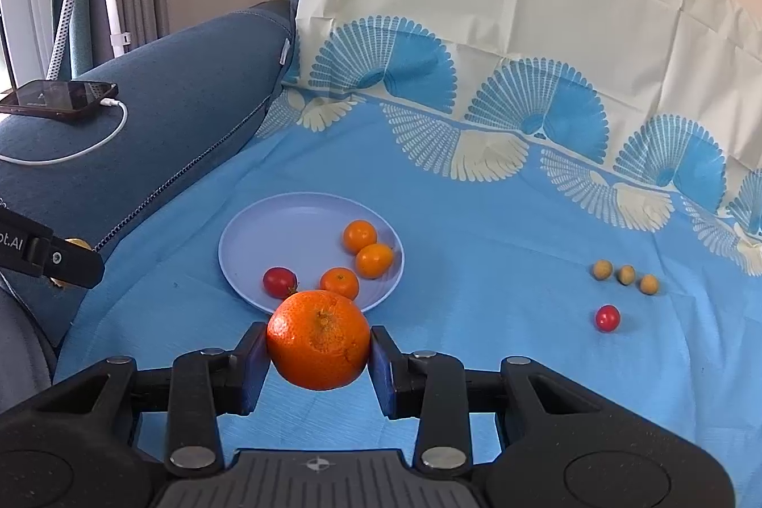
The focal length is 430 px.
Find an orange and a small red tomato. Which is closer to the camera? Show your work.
Orange: pixel (319, 336), depth ≈ 12.3 cm
Small red tomato: pixel (281, 283), depth ≈ 40.4 cm
Depths: 12.3 < 40.4
Closer: orange
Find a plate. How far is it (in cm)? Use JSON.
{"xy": [294, 231], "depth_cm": 48.2}
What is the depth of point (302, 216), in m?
0.500
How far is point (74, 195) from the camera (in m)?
0.360
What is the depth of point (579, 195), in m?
0.577
